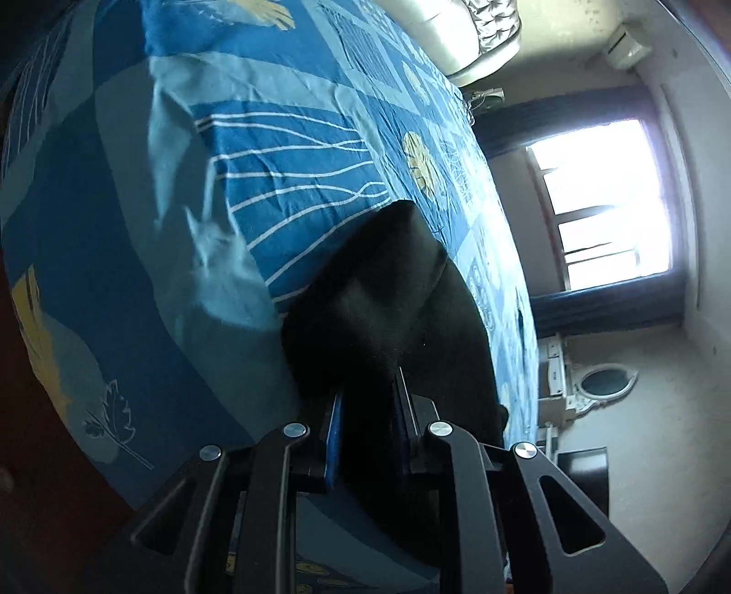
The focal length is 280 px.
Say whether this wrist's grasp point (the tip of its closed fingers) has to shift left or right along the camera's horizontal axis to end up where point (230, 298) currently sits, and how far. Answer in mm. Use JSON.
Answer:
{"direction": "left", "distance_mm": 51}

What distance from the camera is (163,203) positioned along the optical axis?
0.077m

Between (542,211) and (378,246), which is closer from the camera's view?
(378,246)

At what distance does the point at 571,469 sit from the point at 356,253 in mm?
2630

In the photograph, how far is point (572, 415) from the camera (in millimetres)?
2139

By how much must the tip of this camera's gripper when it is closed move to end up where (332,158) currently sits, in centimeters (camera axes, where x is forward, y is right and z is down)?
(3.6, -2.3, -13.2)

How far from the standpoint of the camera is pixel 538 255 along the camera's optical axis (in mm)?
2828

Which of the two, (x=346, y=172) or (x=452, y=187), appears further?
(x=452, y=187)

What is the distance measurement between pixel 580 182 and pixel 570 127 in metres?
0.729

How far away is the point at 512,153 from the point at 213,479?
3367 mm

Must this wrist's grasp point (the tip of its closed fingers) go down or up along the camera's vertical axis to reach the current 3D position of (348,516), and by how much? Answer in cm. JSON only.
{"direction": "down", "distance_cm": 8.4}

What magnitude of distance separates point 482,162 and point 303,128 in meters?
1.274

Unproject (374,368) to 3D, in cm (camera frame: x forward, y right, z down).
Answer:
(10.7, 0.3, 2.5)

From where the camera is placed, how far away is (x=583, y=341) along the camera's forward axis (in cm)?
276.7

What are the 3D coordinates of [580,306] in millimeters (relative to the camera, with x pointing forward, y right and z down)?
(2645, 2565, 17)

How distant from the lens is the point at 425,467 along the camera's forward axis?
63 millimetres

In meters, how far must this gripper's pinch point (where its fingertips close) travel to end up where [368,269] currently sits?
0.056

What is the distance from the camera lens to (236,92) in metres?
0.103

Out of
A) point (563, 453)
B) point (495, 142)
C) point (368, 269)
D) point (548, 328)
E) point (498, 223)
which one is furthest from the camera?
point (548, 328)

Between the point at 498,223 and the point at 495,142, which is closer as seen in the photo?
the point at 498,223

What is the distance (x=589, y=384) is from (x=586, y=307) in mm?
916

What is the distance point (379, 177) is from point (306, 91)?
9.7 cm

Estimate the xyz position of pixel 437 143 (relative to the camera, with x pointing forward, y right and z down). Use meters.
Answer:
(0.447, 0.132, -0.302)

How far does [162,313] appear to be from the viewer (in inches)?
3.05

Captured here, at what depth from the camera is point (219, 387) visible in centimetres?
8.9

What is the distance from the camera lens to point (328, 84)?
18.2 cm

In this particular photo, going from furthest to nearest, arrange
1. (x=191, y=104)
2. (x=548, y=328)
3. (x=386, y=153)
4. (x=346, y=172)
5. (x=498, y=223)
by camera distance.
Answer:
(x=548, y=328)
(x=498, y=223)
(x=386, y=153)
(x=346, y=172)
(x=191, y=104)
